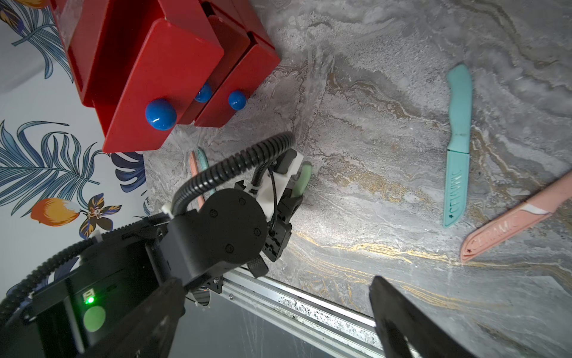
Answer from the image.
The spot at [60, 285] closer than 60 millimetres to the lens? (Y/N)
N.
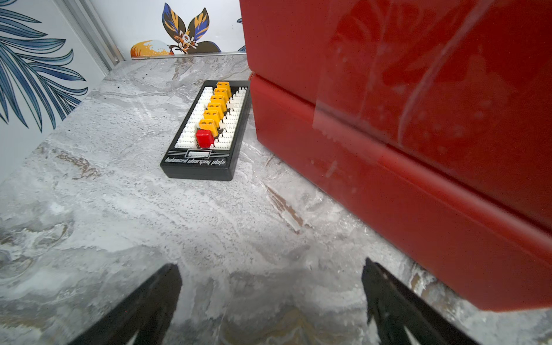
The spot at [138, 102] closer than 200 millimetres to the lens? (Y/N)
N.
